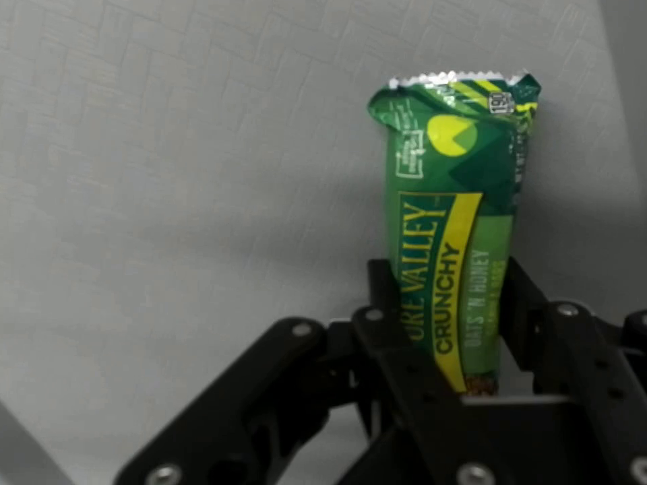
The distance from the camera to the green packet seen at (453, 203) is 13 cm.
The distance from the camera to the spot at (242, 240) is 19 cm.
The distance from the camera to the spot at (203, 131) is 17 cm.
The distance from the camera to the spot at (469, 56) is 16 cm.
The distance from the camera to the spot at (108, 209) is 18 cm.
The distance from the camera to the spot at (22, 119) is 17 cm.
